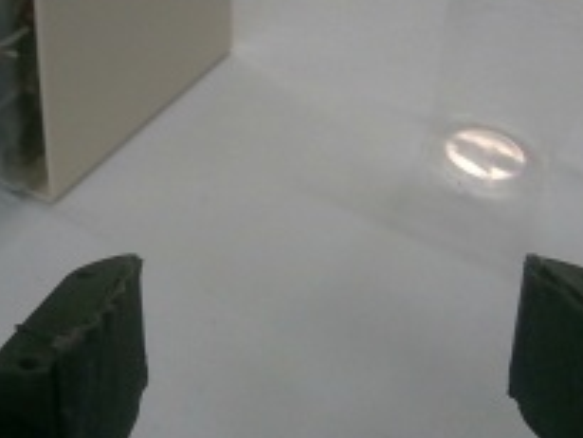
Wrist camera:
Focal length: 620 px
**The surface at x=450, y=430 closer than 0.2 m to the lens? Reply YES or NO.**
YES.

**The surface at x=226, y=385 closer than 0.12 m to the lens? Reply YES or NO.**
NO.

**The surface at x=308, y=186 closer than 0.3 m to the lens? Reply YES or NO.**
YES.

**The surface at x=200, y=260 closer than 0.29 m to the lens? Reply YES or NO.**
YES.

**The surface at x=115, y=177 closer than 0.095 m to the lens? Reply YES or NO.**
NO.

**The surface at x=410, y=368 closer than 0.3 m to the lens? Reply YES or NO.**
YES.

